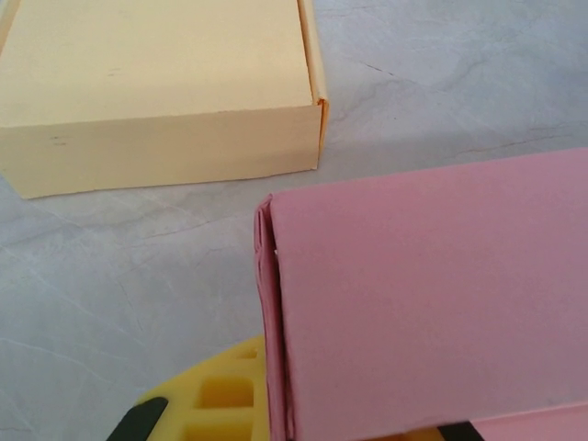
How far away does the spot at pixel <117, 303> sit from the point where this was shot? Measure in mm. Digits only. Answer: 154
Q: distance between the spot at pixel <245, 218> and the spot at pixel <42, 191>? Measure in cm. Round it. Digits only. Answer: 10
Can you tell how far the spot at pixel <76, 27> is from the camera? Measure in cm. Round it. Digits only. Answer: 17
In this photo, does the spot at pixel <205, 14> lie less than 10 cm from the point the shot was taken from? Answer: No
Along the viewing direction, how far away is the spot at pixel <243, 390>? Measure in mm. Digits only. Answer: 70
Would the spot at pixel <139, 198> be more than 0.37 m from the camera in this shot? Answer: No
